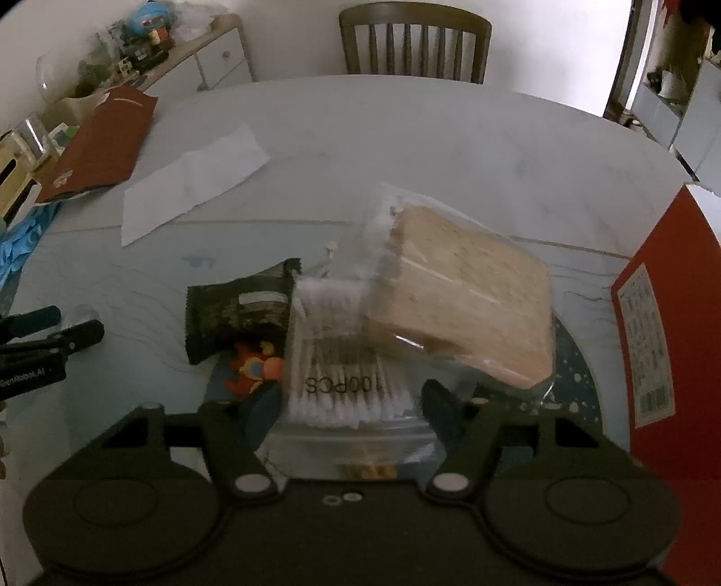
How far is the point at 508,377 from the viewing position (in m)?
0.154

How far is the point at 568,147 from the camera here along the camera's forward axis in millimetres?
291

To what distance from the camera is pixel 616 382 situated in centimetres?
16.7

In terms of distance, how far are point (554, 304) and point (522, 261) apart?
4.8 cm

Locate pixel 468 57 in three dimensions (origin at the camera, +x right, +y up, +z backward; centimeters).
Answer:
(35.1, 76.2, -76.4)

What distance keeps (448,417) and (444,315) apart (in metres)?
0.064

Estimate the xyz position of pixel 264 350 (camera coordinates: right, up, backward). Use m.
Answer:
(-0.051, -0.024, -0.187)

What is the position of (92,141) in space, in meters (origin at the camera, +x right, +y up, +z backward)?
(-0.377, 0.241, -0.329)

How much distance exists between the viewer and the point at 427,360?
157mm

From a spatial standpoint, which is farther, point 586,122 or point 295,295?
point 586,122

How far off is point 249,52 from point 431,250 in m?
1.182

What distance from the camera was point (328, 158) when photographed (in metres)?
0.292

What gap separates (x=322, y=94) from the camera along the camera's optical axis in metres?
0.371

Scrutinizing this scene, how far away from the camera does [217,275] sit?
0.235 meters

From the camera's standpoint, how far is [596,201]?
0.248 meters

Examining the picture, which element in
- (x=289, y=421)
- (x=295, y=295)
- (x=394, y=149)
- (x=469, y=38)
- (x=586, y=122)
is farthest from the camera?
(x=469, y=38)

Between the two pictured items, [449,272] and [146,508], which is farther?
[449,272]

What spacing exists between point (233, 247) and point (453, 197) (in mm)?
180

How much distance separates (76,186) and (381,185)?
0.390 metres

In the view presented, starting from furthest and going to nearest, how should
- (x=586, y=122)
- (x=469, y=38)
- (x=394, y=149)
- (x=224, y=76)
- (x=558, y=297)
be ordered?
(x=224, y=76), (x=469, y=38), (x=586, y=122), (x=394, y=149), (x=558, y=297)

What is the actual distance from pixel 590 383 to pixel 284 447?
19.0 centimetres

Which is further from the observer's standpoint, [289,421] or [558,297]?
[558,297]

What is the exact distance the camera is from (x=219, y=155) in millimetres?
319
